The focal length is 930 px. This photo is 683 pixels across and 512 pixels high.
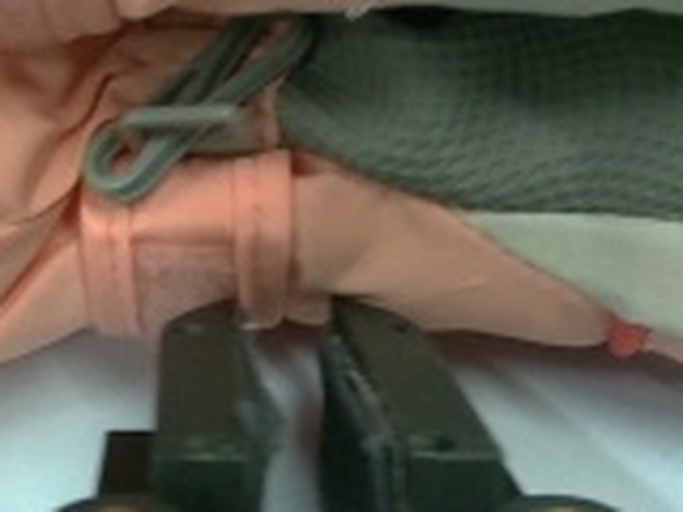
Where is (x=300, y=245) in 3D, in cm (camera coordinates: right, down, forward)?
(-0.4, -0.1, 9.2)

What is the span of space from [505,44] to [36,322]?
0.054 meters

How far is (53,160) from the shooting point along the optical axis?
0.087 metres

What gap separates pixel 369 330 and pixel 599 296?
2.2 cm

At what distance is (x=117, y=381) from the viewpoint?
4.45 inches

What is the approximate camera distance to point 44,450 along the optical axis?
11.7cm

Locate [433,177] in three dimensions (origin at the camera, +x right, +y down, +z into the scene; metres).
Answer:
(0.008, -0.007, 0.089)

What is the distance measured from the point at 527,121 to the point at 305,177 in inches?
0.84

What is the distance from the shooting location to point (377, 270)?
94mm

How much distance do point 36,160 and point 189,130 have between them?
1.5 centimetres

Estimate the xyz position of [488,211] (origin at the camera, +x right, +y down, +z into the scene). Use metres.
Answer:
(0.013, -0.004, 0.090)

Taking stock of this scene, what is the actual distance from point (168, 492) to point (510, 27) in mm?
56

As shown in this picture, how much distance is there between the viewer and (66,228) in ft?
0.294

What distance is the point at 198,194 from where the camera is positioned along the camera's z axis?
0.295 ft

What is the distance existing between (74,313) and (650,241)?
56 millimetres

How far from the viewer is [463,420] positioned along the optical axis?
0.255 ft

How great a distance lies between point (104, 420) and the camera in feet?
0.378

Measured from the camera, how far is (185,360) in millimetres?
85
